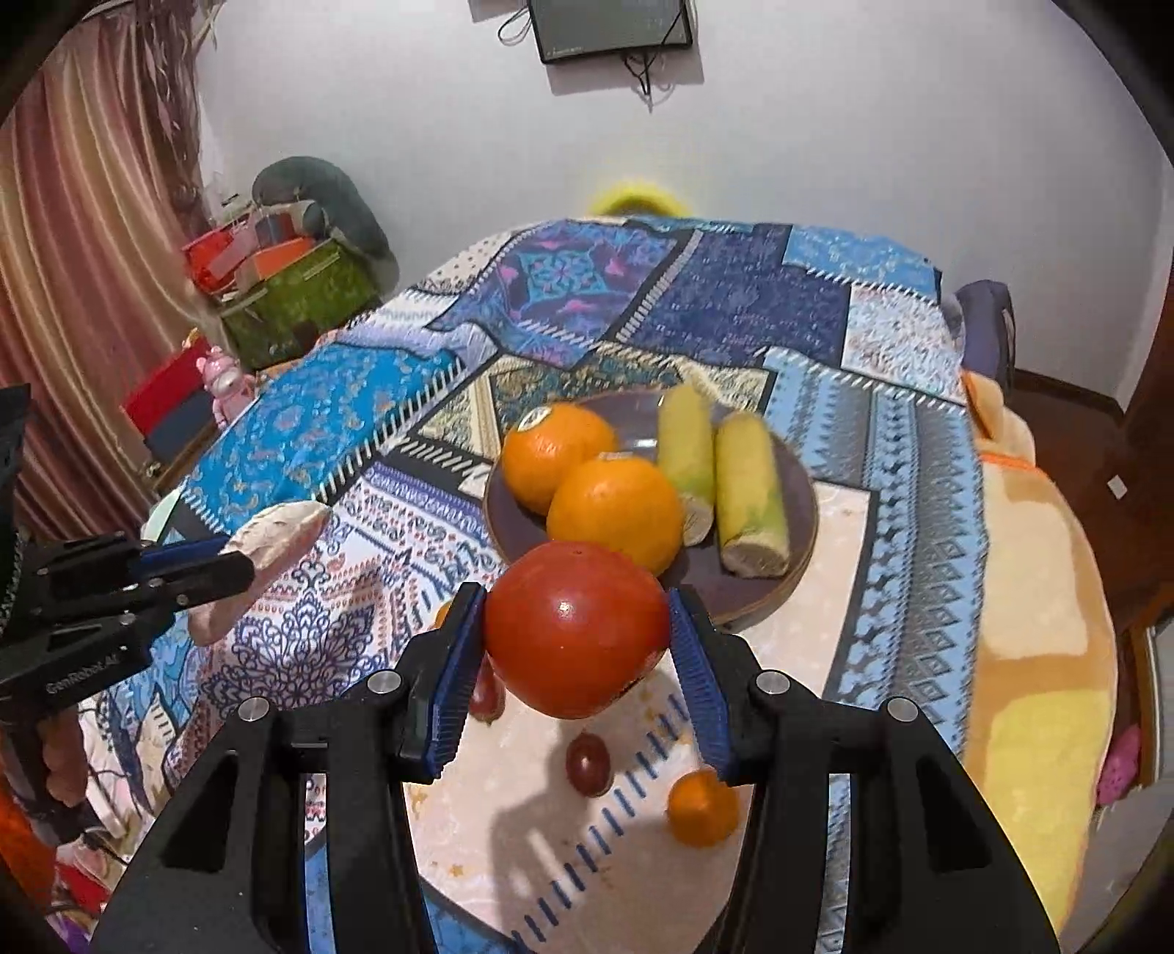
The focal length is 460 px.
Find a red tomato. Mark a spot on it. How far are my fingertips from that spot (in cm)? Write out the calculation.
Where the fingertips would meet: pixel (577, 611), depth: about 12.9 cm
Red tomato: pixel (577, 624), depth: about 9.8 cm
Ahead = object depth - fingertip depth = 9.8 - 12.9 = -3.1 cm
Right of the fingertips: about 0.0 cm
Down from the fingertips: about -0.6 cm
Straight-line distance = sqrt(ahead^2 + right^2 + down^2) = sqrt((-3.1)^2 + 0.0^2 + (-0.6)^2) = 3.2 cm
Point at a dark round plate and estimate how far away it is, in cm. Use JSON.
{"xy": [629, 412], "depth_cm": 31.6}
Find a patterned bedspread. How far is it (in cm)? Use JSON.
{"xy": [821, 329], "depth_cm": 35.7}
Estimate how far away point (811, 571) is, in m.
0.22
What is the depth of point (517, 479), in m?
0.24
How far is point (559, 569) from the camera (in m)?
0.11
